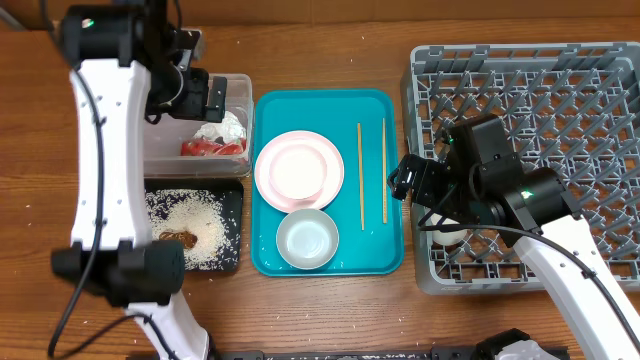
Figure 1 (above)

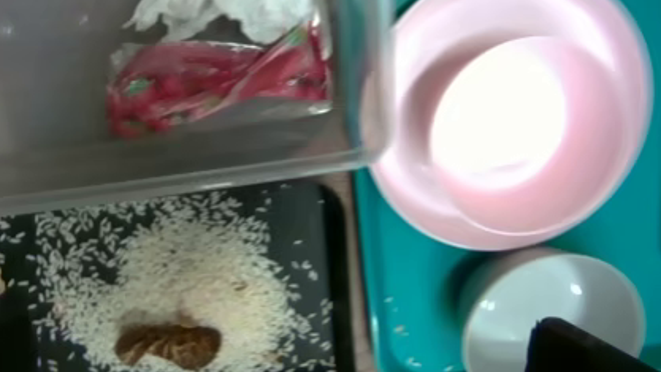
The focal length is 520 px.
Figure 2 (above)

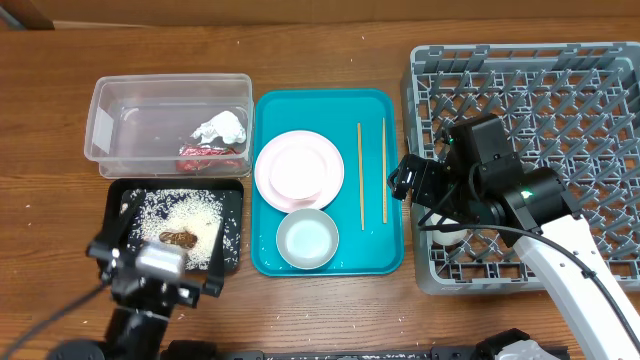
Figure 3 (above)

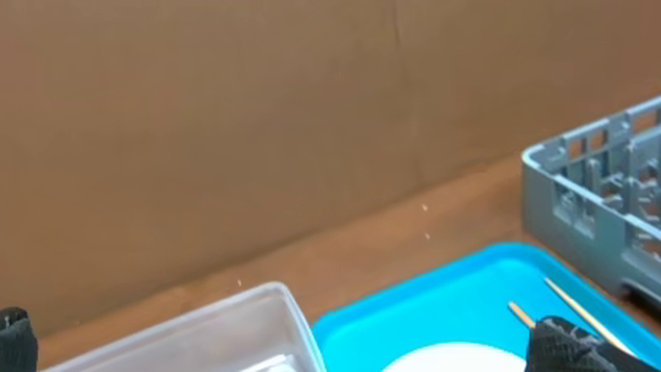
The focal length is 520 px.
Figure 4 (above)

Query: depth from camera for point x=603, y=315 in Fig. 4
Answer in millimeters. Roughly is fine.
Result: 554 millimetres
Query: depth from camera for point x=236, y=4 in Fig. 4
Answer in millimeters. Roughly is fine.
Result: 611 millimetres
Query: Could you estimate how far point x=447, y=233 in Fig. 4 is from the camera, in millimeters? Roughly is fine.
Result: 730 millimetres
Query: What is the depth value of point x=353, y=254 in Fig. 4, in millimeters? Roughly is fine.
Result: 736 millimetres
